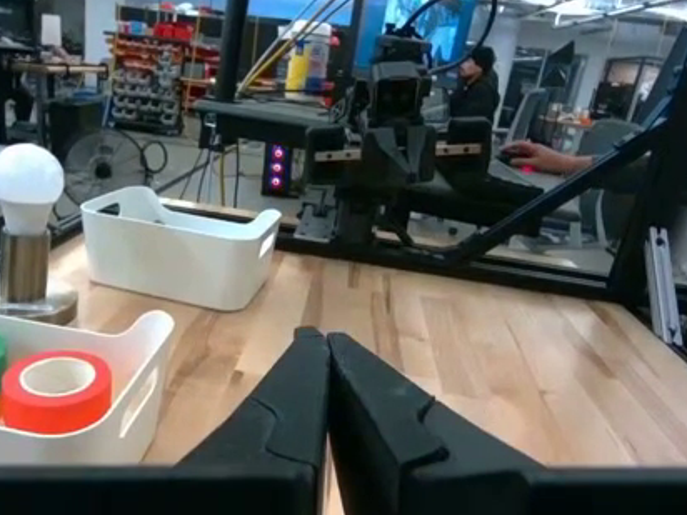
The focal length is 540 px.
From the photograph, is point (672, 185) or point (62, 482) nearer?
point (62, 482)

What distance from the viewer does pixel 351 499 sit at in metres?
0.083

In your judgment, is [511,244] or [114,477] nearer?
[114,477]

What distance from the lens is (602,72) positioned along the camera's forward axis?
3.117 meters

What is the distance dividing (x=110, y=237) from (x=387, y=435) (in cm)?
40.6

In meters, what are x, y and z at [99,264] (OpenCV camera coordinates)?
(-0.205, 0.006, 0.431)

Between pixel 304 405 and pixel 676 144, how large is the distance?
0.727m

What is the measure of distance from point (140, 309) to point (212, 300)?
0.057 metres

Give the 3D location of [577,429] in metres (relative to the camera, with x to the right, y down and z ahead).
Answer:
(0.150, 0.111, 0.368)

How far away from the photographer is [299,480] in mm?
36

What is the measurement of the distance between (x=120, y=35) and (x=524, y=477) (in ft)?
12.730

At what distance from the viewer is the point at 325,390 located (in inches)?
3.12

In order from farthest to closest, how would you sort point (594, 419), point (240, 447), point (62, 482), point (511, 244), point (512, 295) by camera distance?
point (511, 244), point (512, 295), point (594, 419), point (240, 447), point (62, 482)

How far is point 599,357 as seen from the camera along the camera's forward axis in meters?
0.459

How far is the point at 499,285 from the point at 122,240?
1.187ft

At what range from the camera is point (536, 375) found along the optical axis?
41.9 cm

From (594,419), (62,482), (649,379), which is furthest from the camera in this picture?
(649,379)

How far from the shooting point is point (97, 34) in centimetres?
349.3

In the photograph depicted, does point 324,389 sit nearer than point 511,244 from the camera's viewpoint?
Yes

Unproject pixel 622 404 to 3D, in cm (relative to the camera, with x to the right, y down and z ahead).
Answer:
(19.5, 10.4, 40.4)

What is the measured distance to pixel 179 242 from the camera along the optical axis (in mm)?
408

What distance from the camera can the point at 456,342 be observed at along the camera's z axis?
44.4cm

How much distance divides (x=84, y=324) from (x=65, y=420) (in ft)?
0.543
